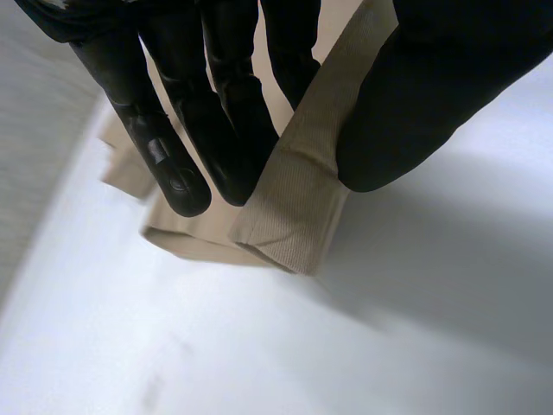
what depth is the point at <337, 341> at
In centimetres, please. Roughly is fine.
19
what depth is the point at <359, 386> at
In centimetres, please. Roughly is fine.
18
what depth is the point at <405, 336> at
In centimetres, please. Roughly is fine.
17
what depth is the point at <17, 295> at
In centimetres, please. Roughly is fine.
63
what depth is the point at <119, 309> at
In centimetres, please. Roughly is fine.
34
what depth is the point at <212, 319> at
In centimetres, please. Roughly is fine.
25
